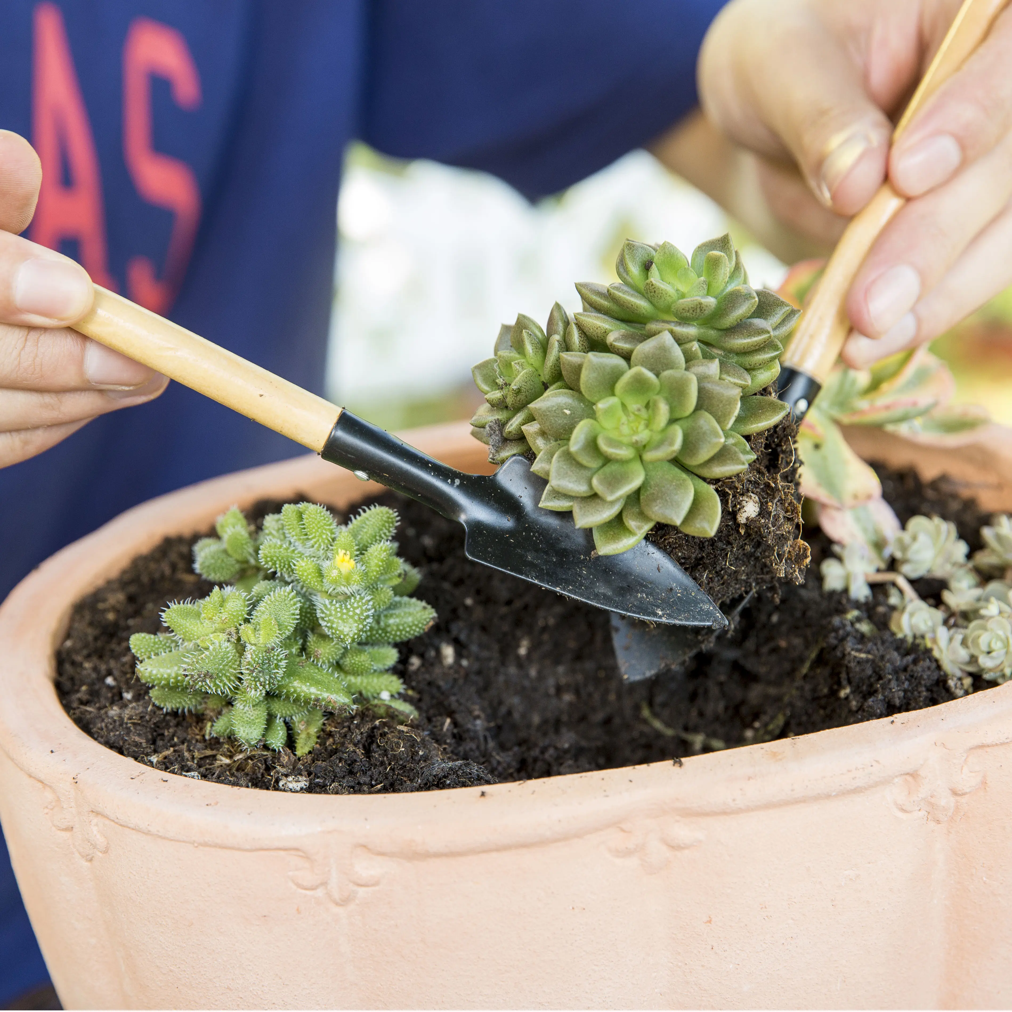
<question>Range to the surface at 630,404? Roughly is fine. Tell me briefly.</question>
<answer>The scene depth at the surface at 630,404 is 0.33 m.</answer>
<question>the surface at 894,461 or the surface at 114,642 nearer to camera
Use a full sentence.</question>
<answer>Depth-wise, of the surface at 894,461 and the surface at 114,642, the nearer is the surface at 114,642.</answer>
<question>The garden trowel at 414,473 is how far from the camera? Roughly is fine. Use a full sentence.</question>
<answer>The garden trowel at 414,473 is at a depth of 0.35 m.</answer>
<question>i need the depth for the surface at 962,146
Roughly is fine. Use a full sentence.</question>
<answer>The surface at 962,146 has a depth from the camera of 0.38 m.</answer>
